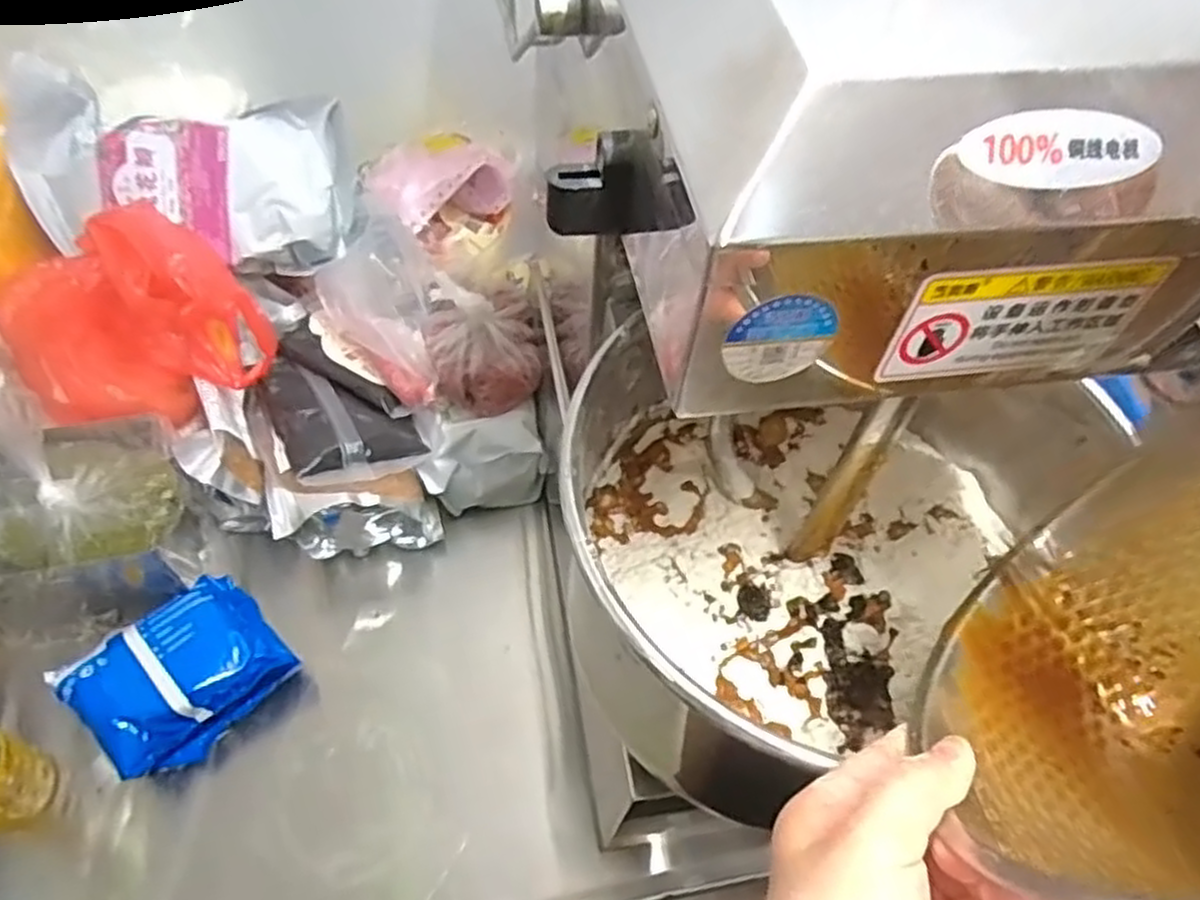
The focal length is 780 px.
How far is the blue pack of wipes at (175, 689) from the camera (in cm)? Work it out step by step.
Edges: (95, 742), (264, 616)
True span ≈ 15.6 cm
Span in the image = √((264 - 95)² + (742 - 616)²) = 211 px
Depth = focal length × true span / span in the image = 780 × 15.6 / 211 = 57.7 cm
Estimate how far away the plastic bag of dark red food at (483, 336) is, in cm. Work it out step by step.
Edges: (447, 274), (447, 410)
True span ≈ 12.0 cm
Span in the image = 410 - 274 = 136 px
Depth = focal length × true span / span in the image = 780 × 12.0 / 136 = 68.8 cm
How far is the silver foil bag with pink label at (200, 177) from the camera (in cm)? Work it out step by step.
Edges: (4, 141), (356, 193)
True span ≈ 30.7 cm
Span in the image = √((356 - 4)² + (193 - 141)²) = 356 px
Depth = focal length × true span / span in the image = 780 × 30.7 / 356 = 67.3 cm
